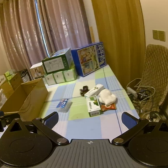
From the image, the width of the white carton @ (94, 89) is estimated at 1.8 inches.
When the white carton @ (94, 89) and the green-and-white carton @ (94, 105) are compared by distance to the camera, the closer is the green-and-white carton.
Between the green-and-white carton @ (94, 105) and the blue tissue pack @ (64, 104), the distance is 6.3 inches.
